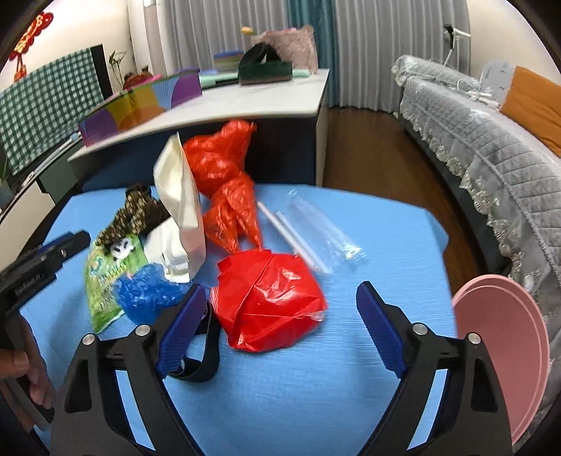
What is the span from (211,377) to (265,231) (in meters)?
0.143

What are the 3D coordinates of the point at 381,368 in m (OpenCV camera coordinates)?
(0.071, 0.096, 0.116)

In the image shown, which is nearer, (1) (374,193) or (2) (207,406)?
(2) (207,406)

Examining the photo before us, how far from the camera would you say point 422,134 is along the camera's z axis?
2.788 feet

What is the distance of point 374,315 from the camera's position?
86 millimetres

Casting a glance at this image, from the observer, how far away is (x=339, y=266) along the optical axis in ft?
0.591

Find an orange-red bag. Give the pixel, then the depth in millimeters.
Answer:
(224, 168), 196 millimeters

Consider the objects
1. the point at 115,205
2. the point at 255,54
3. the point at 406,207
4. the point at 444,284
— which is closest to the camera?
the point at 444,284

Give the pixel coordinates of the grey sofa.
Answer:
(473,140)

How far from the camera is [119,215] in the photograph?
20.4 centimetres

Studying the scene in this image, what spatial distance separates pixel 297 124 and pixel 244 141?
0.189 feet

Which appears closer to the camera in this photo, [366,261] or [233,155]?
[366,261]

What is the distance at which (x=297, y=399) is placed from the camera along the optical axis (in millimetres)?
109

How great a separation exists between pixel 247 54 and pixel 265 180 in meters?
0.554

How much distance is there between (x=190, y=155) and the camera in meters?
0.191

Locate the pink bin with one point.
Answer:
[505, 351]

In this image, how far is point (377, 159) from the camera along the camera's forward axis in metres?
0.954

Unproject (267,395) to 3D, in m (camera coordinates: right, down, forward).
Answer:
(-0.008, 0.109, 0.112)

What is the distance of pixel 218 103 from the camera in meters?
0.288

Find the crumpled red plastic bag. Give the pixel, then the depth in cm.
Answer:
(270, 298), 13.6 cm

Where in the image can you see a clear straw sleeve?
(323, 235)

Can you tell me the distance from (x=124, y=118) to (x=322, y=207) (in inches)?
14.25
